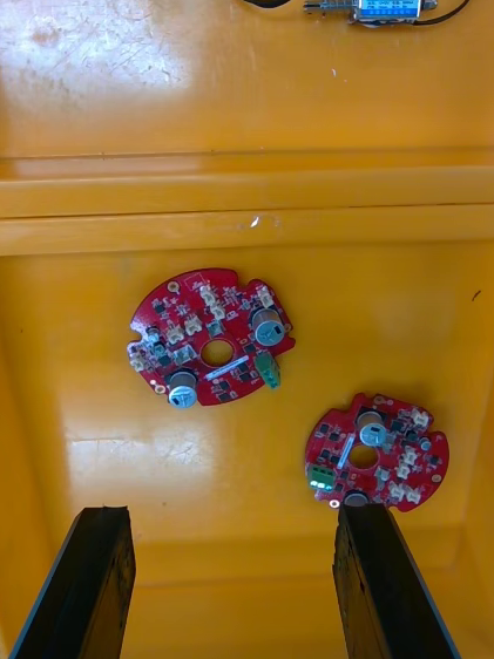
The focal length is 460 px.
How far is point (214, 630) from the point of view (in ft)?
1.068

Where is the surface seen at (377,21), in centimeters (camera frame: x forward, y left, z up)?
(20.7, -6.1, 14.4)

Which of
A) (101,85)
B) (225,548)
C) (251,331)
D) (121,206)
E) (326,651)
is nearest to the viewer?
(121,206)

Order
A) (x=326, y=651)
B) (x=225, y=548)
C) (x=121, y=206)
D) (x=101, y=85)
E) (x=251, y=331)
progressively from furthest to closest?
(x=225, y=548), (x=326, y=651), (x=251, y=331), (x=101, y=85), (x=121, y=206)

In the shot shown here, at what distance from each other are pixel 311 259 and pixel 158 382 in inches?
4.52

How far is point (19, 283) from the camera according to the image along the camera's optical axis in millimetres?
256

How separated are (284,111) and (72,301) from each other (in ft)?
0.512

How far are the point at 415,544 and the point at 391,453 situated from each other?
10.1 cm

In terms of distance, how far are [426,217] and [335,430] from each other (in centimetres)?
15.9

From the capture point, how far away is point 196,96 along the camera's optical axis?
22.3 cm

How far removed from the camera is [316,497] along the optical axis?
31.7 cm

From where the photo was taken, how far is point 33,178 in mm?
180

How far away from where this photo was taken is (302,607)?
337 millimetres

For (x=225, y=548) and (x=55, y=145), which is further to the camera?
(x=225, y=548)

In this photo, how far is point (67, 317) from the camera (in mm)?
265

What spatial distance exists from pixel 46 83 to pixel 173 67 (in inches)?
2.49

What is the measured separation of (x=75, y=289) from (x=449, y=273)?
0.215 meters

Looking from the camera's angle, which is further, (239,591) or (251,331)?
(239,591)

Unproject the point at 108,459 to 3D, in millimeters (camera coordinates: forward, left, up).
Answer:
(307, 92, -85)

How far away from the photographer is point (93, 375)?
0.924ft

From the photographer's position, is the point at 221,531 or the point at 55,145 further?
the point at 221,531

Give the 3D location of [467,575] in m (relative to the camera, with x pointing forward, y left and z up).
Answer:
(0.349, -0.162, -0.180)

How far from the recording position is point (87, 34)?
0.687ft
